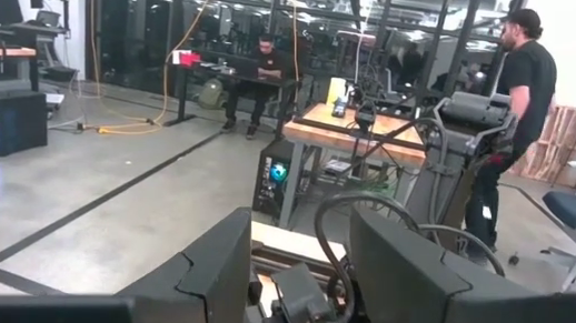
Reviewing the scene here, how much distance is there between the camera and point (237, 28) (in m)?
4.60

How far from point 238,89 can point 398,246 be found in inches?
175.13

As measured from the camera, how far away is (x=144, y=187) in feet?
9.22

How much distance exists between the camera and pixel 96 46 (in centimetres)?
490.7

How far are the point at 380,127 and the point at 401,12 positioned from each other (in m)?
2.86

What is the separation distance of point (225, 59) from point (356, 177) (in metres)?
2.14

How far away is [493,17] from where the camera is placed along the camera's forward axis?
435.0cm

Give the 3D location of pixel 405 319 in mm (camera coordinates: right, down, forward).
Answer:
(24, 32, 74)

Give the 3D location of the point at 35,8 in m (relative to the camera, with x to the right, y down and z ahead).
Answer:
(-2.705, -1.640, 3.665)

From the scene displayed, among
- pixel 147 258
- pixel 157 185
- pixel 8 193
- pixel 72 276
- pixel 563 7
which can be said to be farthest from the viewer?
pixel 563 7

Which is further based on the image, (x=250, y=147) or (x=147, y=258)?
(x=250, y=147)

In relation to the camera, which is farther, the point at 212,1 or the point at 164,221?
the point at 212,1

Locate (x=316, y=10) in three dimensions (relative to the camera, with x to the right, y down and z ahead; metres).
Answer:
(0.348, -1.894, 4.494)

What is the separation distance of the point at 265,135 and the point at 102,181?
224.4 centimetres

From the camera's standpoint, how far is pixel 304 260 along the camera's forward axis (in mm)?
732

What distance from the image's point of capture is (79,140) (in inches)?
136.68

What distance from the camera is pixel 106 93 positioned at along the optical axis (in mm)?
5060

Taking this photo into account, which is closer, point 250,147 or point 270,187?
point 270,187

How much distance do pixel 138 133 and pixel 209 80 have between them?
1307mm

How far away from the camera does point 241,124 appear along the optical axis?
4695 millimetres

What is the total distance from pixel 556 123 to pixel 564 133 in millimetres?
134

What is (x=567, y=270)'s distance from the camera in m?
2.69

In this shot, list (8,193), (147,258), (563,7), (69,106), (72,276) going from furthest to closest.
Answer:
(69,106) → (563,7) → (8,193) → (147,258) → (72,276)
